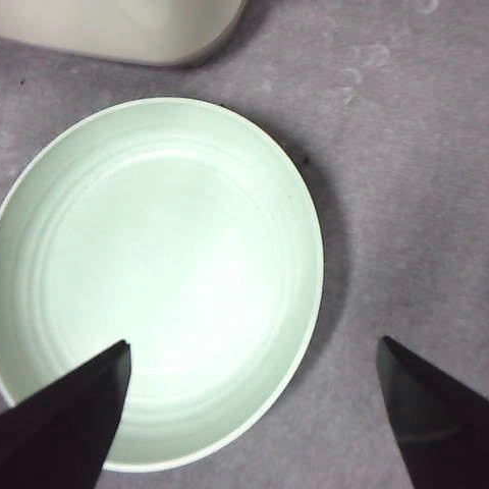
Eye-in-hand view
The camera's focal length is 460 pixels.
(1) relative to the toaster, is the plate at column 155, row 276 down or up in the photo
A: down B: up
Solution: A
(2) In which horizontal direction in the image should the gripper be moved to line up with the plate at column 155, row 276?
A: right B: left
Solution: B
(3) Would going 20 cm forward leave the gripper's fingertips short of the plate at column 155, row 276?
A: Yes B: No
Solution: B
